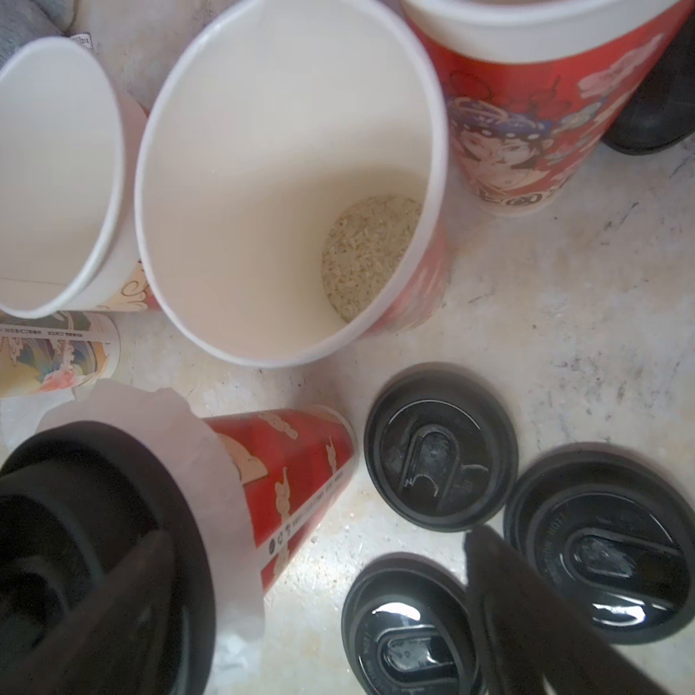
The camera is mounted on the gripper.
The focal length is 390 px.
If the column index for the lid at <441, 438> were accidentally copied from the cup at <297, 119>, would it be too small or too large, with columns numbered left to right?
too small

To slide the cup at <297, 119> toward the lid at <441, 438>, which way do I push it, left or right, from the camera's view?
right

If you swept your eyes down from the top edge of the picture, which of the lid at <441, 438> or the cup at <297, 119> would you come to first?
the cup

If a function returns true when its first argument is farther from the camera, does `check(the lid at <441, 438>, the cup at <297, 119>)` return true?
yes

